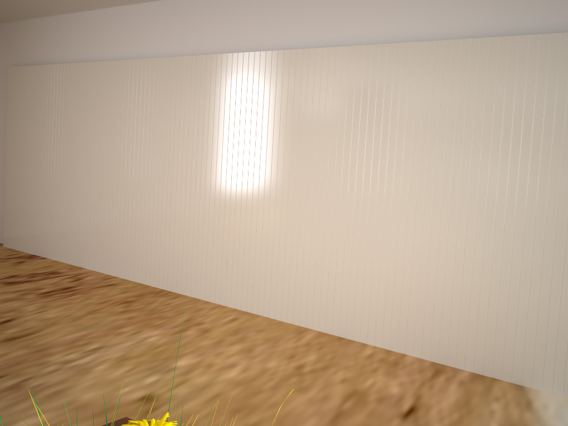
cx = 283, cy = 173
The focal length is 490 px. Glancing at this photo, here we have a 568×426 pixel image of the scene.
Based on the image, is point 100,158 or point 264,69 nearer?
point 264,69

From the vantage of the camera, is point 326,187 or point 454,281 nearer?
point 454,281

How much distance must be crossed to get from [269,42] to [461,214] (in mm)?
1837

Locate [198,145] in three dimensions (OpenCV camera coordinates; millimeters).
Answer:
(-686, -230, 3924)

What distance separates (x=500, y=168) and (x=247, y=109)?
1.80 m

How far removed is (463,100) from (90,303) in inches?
118

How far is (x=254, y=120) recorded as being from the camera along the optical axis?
3.64 meters

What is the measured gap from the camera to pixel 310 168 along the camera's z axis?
3.41m

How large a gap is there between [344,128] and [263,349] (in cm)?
150

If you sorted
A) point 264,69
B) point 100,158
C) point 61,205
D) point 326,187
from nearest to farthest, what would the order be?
1. point 326,187
2. point 264,69
3. point 100,158
4. point 61,205

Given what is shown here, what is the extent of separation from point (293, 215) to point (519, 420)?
1.79 meters

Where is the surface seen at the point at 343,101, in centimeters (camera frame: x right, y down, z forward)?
(40, -48, 327)

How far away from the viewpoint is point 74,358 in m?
2.77

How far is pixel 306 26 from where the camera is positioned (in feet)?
11.4

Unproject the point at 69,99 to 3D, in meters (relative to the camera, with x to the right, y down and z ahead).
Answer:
(-2.07, -0.72, 4.74)

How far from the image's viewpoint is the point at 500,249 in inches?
110

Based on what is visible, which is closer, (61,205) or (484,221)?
(484,221)

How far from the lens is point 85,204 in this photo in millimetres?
4646

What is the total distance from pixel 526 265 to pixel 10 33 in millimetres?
5459

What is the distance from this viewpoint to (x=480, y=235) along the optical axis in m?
2.84

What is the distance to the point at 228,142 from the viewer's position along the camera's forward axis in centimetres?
377

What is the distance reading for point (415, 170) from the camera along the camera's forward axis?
3.03 metres

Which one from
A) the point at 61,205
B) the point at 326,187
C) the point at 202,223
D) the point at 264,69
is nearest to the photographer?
the point at 326,187
